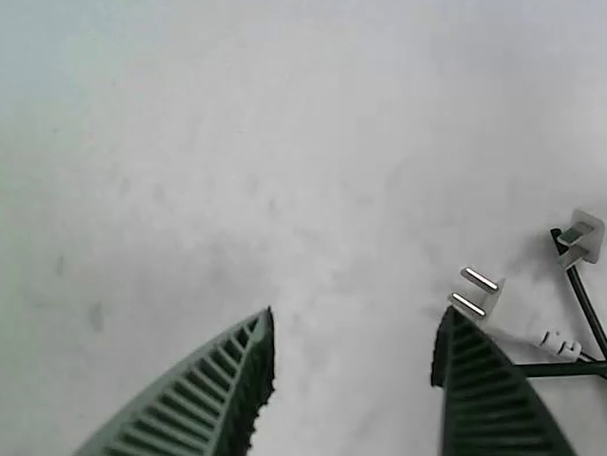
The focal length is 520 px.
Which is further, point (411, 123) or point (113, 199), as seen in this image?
point (411, 123)

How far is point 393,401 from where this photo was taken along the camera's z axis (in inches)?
7.96

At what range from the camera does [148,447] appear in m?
0.08

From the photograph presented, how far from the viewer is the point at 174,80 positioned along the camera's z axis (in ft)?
0.85

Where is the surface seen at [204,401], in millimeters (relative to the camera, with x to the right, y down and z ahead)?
(-18, 31, 93)

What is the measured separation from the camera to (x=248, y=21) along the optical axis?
0.28m

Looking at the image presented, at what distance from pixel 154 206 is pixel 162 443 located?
0.524 feet

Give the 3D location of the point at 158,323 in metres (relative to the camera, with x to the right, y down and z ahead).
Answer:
(-0.058, 0.038, 0.210)

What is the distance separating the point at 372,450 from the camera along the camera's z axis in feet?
0.64

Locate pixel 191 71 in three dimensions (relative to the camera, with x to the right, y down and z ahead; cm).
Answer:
(-5.6, -7.8, 26.1)

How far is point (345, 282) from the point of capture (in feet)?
0.72

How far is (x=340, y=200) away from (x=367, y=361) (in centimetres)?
7.1

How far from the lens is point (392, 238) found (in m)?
0.23

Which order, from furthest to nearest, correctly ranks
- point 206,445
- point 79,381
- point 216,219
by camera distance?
point 216,219 > point 79,381 > point 206,445

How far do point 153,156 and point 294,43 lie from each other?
0.10 m

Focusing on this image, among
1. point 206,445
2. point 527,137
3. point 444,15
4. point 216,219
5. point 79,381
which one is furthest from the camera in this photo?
point 444,15

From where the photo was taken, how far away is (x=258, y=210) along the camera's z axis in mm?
232

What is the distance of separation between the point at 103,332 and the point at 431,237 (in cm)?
14.3

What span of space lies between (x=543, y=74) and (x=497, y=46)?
0.091 feet

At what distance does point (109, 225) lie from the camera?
22.6 centimetres

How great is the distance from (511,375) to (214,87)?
0.20m

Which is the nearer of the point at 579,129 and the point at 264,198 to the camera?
the point at 264,198

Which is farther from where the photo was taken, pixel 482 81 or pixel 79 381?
pixel 482 81
